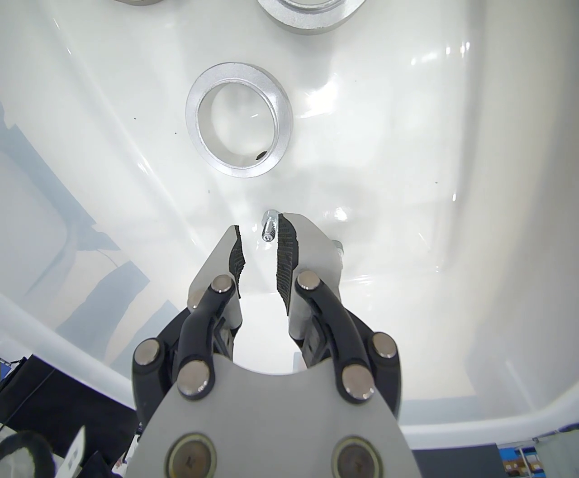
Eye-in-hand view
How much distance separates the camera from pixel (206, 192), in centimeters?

The depth is 13.9 centimeters.

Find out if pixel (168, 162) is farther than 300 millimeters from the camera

no

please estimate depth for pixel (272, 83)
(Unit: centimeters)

Somewhere near 8.7 centimeters.

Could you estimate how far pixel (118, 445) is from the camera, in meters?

Pixel (118, 445) sits about 0.531 meters away.

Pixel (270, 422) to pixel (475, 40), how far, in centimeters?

roughly 15.1 centimeters

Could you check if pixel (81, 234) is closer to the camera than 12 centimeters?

no

